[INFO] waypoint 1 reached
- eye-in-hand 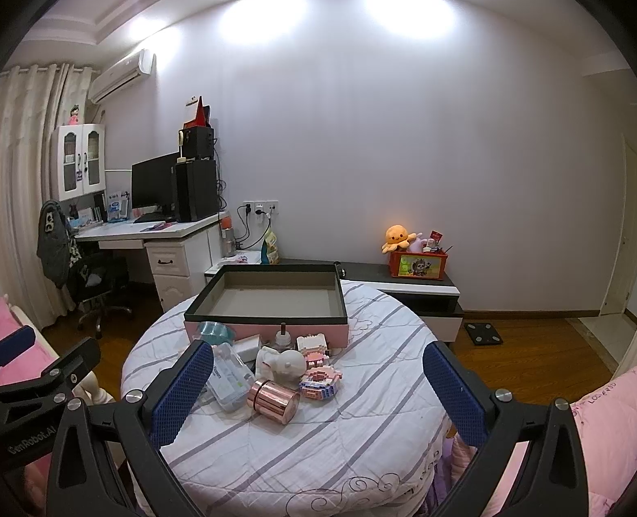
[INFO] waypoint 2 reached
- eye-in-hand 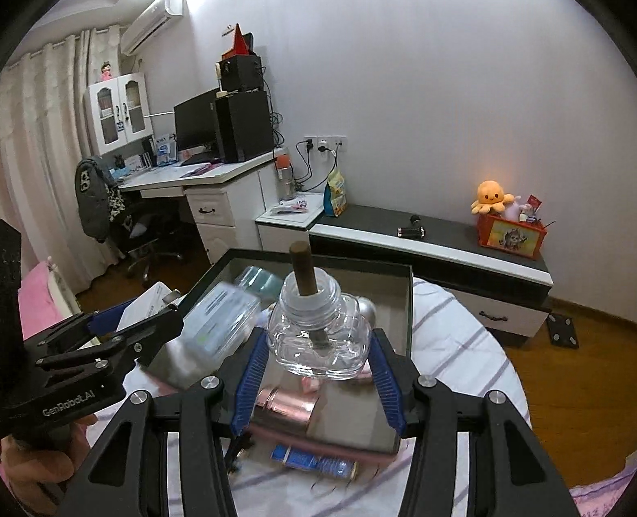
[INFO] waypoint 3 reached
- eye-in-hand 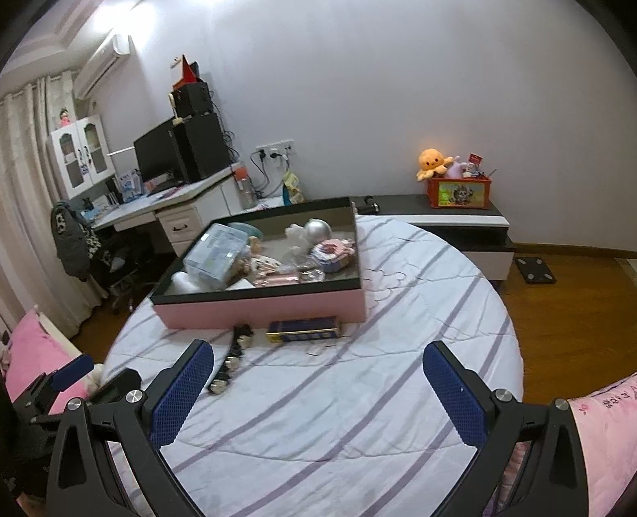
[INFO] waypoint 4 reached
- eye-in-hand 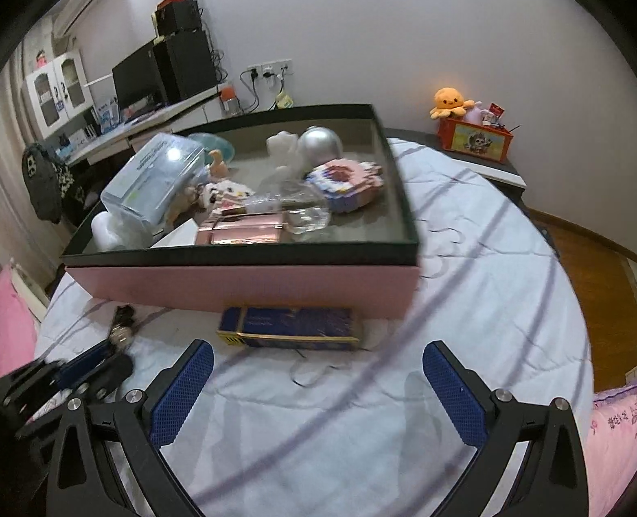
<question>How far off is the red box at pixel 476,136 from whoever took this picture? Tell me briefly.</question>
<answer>The depth is 83.0 centimetres.</answer>
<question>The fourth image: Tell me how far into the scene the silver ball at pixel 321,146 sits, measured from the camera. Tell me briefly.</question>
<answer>It's roughly 20.9 centimetres from the lens.</answer>
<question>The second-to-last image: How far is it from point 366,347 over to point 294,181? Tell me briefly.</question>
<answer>I get 126.8 centimetres.</answer>
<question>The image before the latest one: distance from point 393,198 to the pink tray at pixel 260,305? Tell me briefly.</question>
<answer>Looks like 121.3 centimetres.</answer>
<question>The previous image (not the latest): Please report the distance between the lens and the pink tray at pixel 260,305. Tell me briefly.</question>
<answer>Somewhere near 26.0 centimetres.</answer>
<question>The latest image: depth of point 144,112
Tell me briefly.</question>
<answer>Its depth is about 103.4 centimetres.</answer>
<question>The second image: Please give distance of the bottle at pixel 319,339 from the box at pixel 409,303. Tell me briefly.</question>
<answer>Approximately 20.1 centimetres.</answer>
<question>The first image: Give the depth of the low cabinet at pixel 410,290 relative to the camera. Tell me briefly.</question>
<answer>Looks like 125.3 centimetres.</answer>
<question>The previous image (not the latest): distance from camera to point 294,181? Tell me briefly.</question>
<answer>Maybe 137.4 centimetres.</answer>
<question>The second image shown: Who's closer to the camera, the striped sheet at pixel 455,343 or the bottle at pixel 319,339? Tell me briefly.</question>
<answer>Closer: the bottle</answer>
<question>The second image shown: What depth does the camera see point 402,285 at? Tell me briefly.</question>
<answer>It's roughly 32.0 centimetres from the lens.</answer>
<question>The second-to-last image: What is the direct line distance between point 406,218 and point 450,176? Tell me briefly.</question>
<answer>My estimate is 32.1 centimetres.</answer>
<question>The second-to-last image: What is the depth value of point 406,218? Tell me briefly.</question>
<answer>I'd estimate 108.8 centimetres.</answer>
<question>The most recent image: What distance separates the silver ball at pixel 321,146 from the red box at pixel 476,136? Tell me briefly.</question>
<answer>My estimate is 101.5 centimetres.</answer>
